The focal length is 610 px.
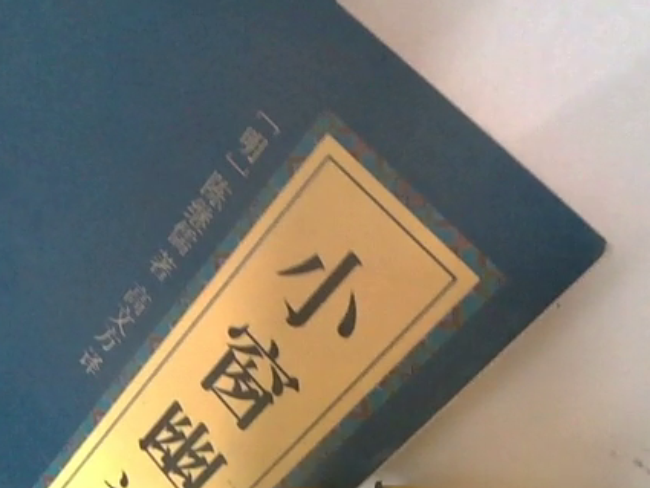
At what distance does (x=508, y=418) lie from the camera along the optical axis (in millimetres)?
91

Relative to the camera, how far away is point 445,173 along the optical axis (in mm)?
88

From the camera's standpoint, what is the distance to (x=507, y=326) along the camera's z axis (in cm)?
8.7

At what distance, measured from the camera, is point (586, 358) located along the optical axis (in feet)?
0.28

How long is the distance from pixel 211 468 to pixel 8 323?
0.05 metres

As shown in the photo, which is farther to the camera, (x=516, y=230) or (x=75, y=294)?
(x=75, y=294)

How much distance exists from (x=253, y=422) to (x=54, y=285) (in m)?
0.05

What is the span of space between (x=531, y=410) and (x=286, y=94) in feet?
0.20

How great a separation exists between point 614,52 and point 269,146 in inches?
2.03

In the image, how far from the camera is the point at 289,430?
98 millimetres

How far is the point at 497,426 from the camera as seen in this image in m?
0.09

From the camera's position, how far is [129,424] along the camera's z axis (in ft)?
0.36

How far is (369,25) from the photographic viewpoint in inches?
3.85

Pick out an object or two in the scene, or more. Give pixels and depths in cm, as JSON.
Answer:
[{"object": "gold title label", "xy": [254, 367], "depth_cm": 10.0}]

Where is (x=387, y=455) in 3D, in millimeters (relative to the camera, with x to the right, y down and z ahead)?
(10, 33, 92)

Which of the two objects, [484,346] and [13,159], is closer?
[484,346]

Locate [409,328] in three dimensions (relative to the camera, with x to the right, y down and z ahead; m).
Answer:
(0.013, 0.013, 0.091)
